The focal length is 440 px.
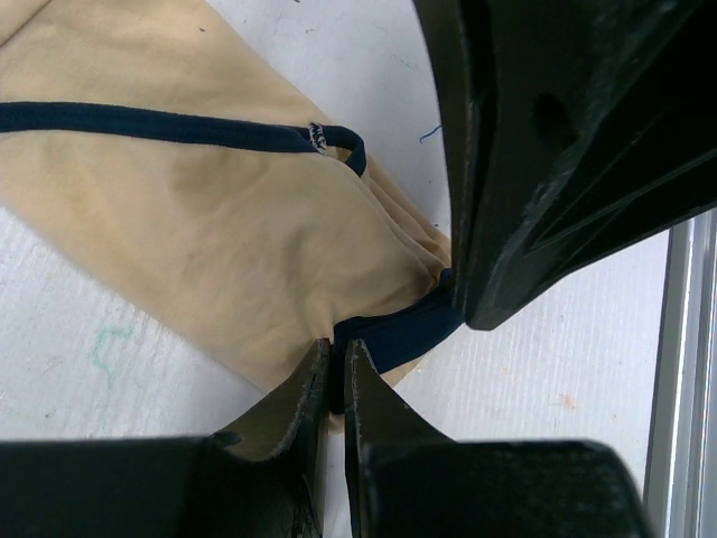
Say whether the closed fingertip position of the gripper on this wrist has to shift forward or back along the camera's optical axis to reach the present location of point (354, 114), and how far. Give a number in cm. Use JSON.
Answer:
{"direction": "forward", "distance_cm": 2.9}

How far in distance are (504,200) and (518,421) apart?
0.420ft

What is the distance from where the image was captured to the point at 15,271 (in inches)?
5.25

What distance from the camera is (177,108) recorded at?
5.77 inches

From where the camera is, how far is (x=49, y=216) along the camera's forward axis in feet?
0.436

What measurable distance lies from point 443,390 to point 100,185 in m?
0.139

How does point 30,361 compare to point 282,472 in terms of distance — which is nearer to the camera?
point 282,472

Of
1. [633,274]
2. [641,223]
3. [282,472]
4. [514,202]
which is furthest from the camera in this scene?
[633,274]

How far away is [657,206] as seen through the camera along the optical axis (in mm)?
99

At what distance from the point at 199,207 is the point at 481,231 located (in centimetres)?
9.2

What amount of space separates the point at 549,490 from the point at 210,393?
13.3cm

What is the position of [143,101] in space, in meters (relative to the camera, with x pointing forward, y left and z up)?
(0.144, 0.074, 0.057)

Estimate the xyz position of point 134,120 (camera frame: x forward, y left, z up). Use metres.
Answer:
(0.138, 0.074, 0.049)

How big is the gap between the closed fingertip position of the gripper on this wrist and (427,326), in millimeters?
32

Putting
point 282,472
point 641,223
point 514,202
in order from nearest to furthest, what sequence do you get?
1. point 282,472
2. point 514,202
3. point 641,223

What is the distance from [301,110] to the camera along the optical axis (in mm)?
161

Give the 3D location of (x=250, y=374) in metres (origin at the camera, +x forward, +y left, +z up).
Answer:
(0.146, 0.039, -0.034)

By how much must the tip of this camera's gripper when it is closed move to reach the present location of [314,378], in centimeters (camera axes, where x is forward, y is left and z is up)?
(-4.2, 0.4, -0.1)

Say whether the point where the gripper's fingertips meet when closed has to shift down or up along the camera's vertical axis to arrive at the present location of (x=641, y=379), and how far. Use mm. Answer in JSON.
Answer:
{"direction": "down", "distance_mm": 25}

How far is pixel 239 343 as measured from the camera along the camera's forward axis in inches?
5.61

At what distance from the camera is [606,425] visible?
19.2 centimetres

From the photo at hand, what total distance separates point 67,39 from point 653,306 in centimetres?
26.5

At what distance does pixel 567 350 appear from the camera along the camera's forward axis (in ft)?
0.628

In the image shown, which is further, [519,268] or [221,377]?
[221,377]

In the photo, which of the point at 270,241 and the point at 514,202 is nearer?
the point at 514,202

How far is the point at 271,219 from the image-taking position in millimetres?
146

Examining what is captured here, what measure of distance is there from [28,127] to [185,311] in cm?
7.3
